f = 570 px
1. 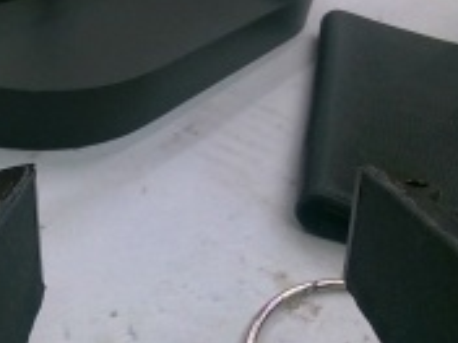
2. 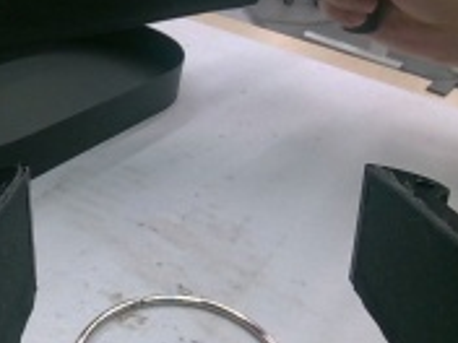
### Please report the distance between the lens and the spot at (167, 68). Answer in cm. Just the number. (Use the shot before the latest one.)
25.1

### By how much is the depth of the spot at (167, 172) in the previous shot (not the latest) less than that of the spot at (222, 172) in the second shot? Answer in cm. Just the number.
11.9

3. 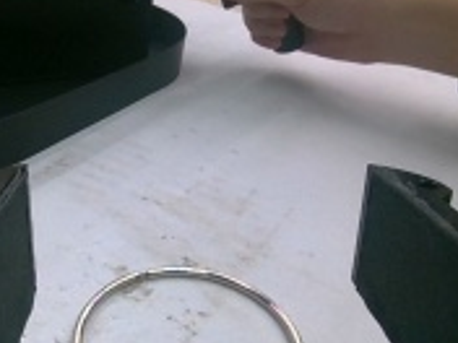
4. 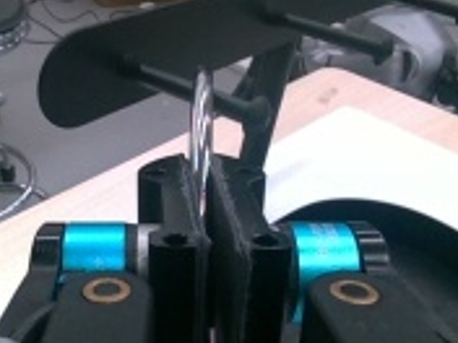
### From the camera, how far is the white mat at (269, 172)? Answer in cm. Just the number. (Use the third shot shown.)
33.8

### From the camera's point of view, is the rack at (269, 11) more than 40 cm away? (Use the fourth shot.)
nope

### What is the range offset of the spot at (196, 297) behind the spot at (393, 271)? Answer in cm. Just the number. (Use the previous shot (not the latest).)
13.7

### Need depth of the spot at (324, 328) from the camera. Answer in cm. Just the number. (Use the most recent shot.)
7.1

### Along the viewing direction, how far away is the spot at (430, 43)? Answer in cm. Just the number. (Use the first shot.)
35.0

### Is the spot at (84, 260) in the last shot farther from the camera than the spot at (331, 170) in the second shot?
nope

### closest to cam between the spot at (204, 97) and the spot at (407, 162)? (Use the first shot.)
spot at (407, 162)

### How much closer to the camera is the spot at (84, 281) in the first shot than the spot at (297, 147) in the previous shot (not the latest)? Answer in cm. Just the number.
18.5

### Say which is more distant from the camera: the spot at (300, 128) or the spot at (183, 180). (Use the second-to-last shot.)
spot at (300, 128)

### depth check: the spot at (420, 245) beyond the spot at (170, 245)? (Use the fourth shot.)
yep

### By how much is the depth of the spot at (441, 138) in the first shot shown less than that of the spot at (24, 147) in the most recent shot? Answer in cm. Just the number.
126.1

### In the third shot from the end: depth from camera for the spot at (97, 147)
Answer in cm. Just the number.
35.4

